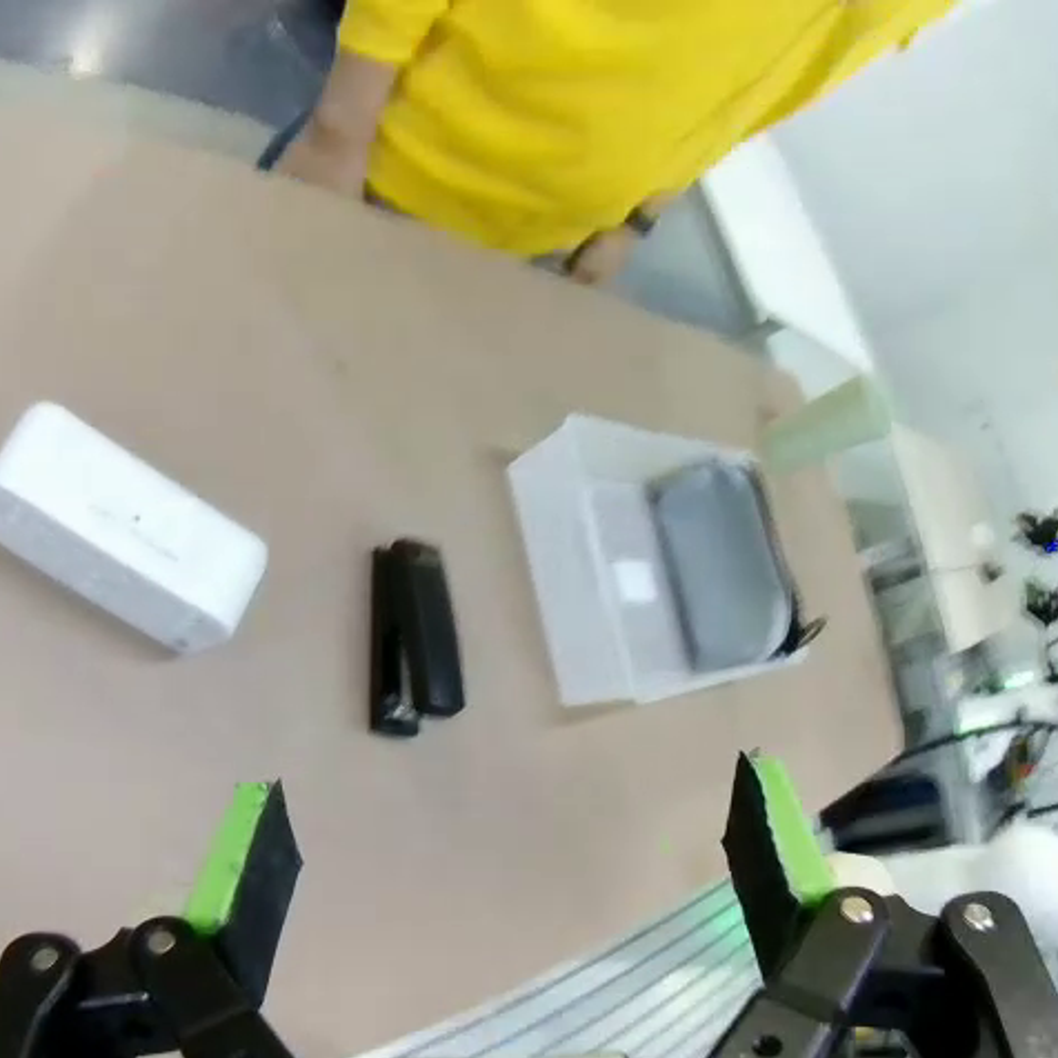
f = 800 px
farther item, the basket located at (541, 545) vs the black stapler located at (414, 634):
basket
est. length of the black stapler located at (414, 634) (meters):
0.12
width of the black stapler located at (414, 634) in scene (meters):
0.05
